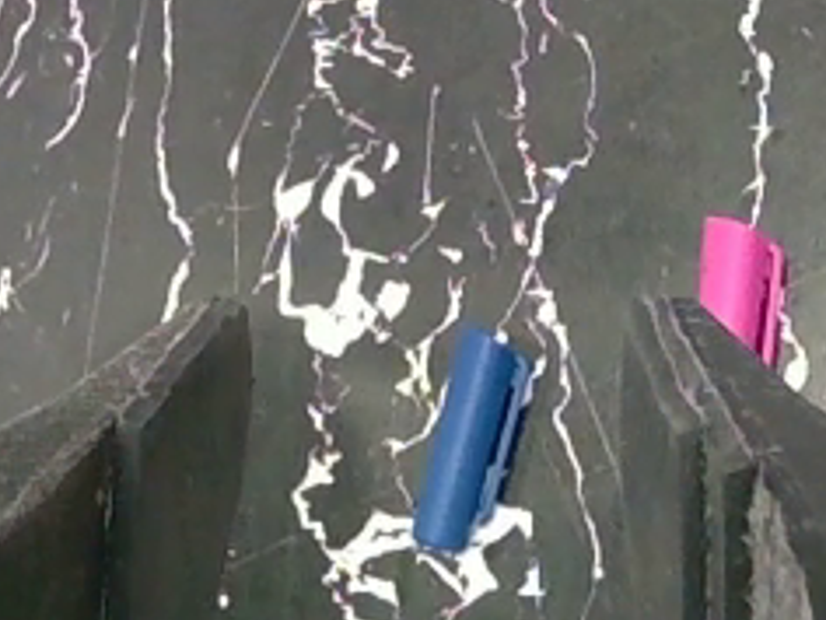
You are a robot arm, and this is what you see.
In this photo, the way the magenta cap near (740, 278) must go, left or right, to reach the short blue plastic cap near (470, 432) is left.
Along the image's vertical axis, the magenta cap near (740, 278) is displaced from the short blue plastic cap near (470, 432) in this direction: up.
